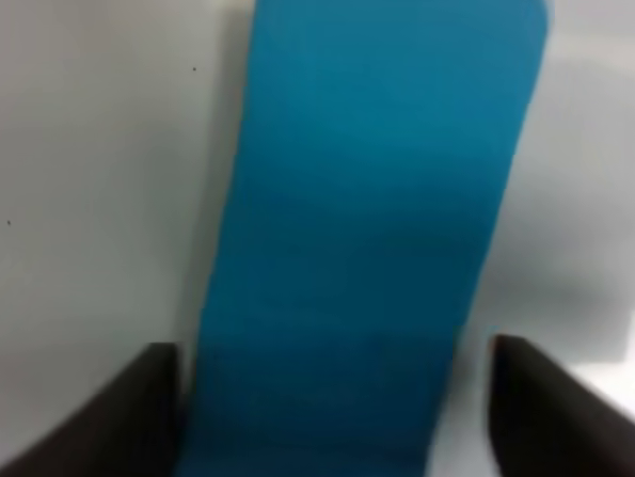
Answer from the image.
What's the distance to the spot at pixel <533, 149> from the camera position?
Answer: 0.132 m
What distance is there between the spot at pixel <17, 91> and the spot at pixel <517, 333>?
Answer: 0.116 m
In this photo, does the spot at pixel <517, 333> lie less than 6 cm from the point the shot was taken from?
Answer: No
